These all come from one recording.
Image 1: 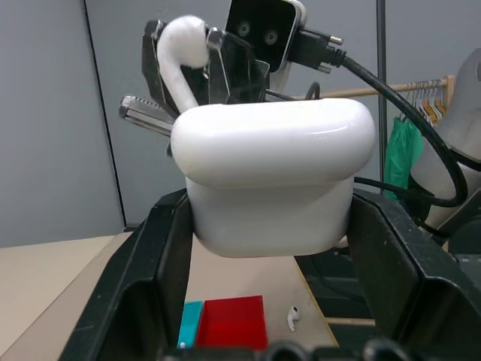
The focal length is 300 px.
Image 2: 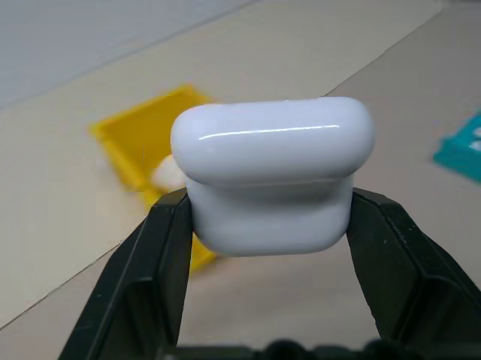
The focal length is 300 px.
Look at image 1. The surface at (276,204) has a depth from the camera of 8.5 cm.
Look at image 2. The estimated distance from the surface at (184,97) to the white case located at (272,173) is 26.4 cm.
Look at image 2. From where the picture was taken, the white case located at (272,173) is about 7.1 cm away.
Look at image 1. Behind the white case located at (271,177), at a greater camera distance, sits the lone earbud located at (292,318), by 27.3 cm.
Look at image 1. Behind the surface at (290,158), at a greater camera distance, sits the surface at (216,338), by 25.6 cm.
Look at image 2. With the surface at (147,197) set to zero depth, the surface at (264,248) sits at -13.6 cm.
